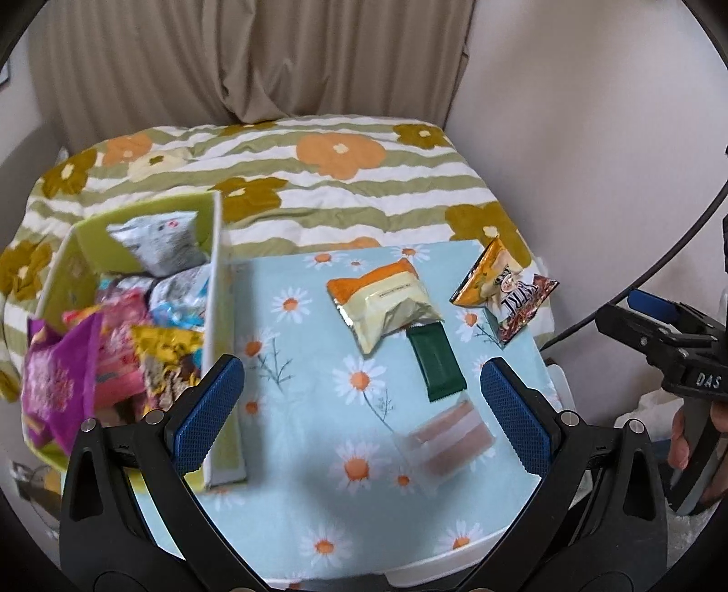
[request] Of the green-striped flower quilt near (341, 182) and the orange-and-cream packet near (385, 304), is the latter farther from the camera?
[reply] Nope.
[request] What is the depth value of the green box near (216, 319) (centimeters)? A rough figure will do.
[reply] 22 centimeters.
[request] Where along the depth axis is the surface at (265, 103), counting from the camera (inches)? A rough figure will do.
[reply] 38 inches.
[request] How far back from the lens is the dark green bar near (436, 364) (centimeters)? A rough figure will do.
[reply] 32 centimeters.
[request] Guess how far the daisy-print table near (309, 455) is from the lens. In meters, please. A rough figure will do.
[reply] 0.25 meters.
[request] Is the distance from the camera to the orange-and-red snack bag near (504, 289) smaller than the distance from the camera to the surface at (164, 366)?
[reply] Nope.
